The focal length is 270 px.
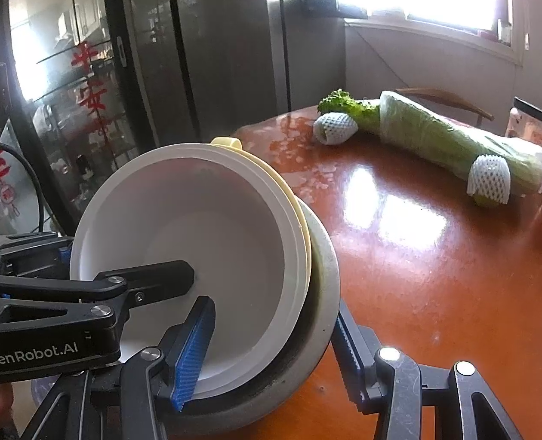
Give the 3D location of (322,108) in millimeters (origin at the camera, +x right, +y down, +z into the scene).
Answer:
(89, -194, 428)

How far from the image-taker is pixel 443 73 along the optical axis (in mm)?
928

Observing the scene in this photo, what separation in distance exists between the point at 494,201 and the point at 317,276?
0.288 m

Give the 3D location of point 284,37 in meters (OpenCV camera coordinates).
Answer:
(0.044, -0.626, 0.749)

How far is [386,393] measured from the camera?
0.061 metres

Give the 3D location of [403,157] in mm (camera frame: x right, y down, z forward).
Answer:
(205, -98, 367)

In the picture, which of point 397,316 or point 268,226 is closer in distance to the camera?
point 268,226

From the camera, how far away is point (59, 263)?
12.4cm

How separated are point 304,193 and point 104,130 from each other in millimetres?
1487

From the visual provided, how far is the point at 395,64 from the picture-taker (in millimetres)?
1045

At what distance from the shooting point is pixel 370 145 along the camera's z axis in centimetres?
40.2

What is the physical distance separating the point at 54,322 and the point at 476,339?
255 mm

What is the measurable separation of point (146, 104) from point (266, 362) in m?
1.608

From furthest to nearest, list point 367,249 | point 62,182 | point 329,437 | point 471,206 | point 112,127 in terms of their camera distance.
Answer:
1. point 112,127
2. point 62,182
3. point 471,206
4. point 367,249
5. point 329,437

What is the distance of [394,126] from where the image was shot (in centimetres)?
35.4

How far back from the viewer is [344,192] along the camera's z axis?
1.001 ft

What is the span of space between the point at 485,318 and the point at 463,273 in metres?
0.052

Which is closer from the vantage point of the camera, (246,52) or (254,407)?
(254,407)

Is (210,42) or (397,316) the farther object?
(210,42)

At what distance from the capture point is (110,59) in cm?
109.6

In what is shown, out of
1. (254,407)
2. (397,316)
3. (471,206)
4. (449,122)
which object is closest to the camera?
(254,407)

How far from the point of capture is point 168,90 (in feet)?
3.766

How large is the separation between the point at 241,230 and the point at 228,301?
37 mm
